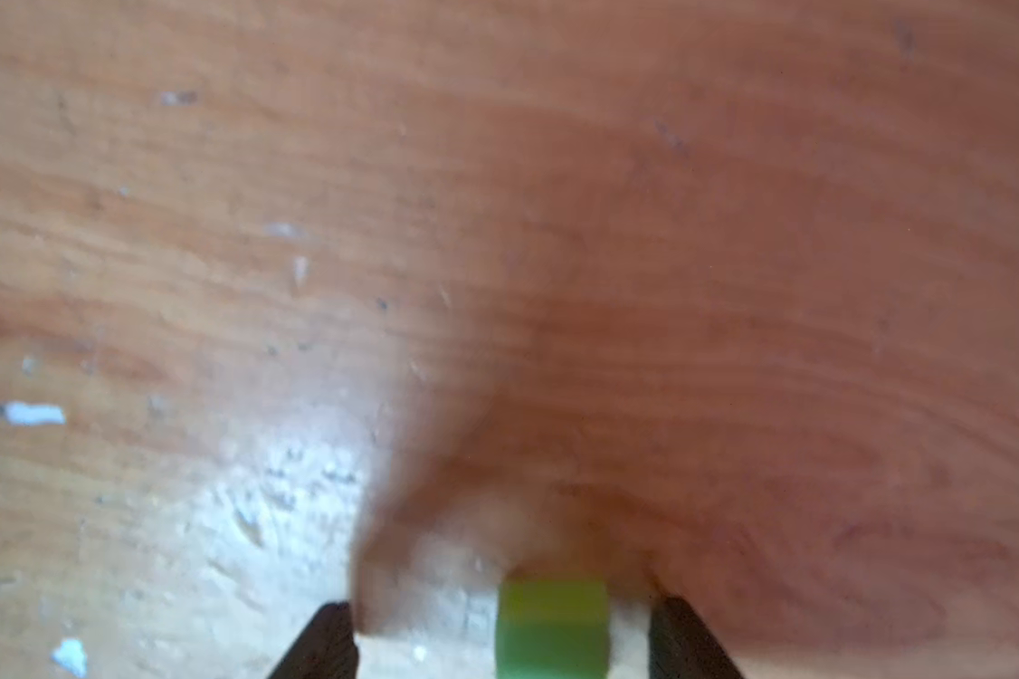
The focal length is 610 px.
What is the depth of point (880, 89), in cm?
7.7
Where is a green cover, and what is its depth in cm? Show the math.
Location: (550, 638)
Endpoints: (495, 652), (609, 652)
Size in pixels = 609 - 495 = 114 px
Actual size: about 1.7 cm
Depth = focal length * actual size / size in pixels = 610 * 1.7 / 114 = 9.1 cm
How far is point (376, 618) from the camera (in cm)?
10.1
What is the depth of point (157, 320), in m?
0.092
